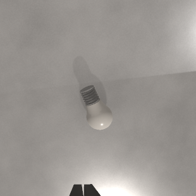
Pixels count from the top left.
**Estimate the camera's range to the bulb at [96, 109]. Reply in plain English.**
It's 18.4 centimeters away.

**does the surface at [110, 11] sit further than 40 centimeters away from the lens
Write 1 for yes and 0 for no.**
0

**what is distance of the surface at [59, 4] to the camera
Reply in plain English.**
It's roughly 17.9 centimeters from the lens.

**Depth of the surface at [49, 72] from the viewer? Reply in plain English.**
Maybe 18.9 centimeters.

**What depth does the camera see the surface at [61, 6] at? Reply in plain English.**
Its depth is about 17.9 centimeters.

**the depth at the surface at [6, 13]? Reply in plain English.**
Roughly 17.4 centimeters.

